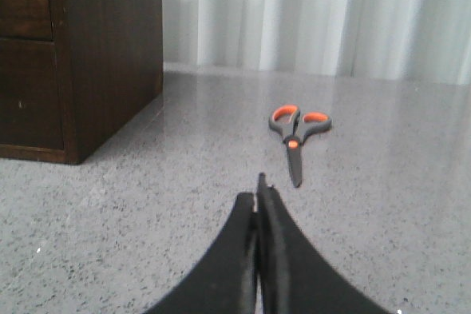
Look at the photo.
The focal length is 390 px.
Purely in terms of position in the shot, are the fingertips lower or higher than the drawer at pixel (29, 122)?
The fingertips are lower in the shot.
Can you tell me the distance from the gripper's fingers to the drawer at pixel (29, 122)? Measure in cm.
30.6 cm in a straight line.
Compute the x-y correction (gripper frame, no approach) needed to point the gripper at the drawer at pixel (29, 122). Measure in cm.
It's 20.0 cm left and 5.9 cm down in the gripper's frame.
